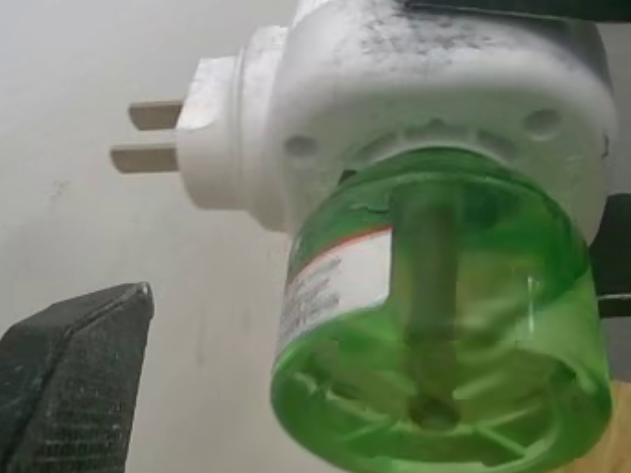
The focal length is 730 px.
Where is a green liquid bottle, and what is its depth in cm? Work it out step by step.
Pixel: (442, 361)
Endpoints: (284, 317), (596, 317)
Apparent size = 596 − 284 = 312 px
True size ≈ 4.0 cm
Distance = focal length × true size / apparent size = 730 × 4.0 / 312 = 9.4 cm
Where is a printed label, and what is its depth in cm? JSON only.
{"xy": [348, 278], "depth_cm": 8.7}
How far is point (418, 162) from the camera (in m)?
0.093
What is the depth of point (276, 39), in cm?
10.8
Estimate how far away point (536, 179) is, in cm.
9.8
